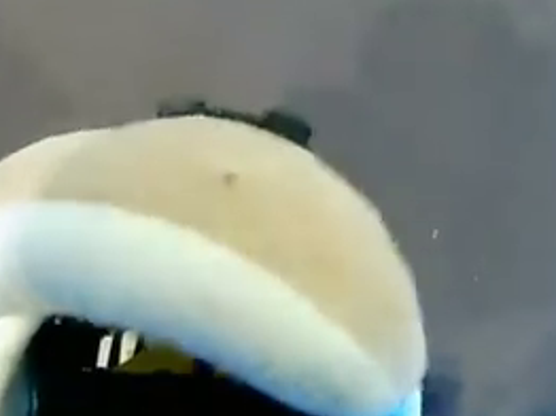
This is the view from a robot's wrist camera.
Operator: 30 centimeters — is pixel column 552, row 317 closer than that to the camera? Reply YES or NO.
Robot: YES.
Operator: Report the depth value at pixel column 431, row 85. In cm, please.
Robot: Close to 15.3 centimeters.
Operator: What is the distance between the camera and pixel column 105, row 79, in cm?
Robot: Around 14.4 centimeters.
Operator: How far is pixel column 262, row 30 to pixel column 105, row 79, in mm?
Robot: 59 millimeters or so.
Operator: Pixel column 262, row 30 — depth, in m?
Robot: Its depth is about 0.150 meters.
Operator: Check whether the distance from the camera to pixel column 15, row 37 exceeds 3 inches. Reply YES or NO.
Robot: YES.
